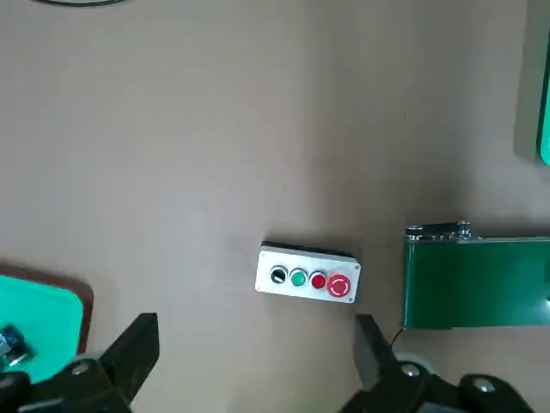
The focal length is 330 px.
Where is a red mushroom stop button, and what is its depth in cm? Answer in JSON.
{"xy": [339, 286], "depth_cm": 54.0}
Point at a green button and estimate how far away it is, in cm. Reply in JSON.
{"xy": [298, 277], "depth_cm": 54.7}
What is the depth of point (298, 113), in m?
0.580
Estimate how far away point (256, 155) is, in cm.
59.1
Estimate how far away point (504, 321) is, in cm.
57.7
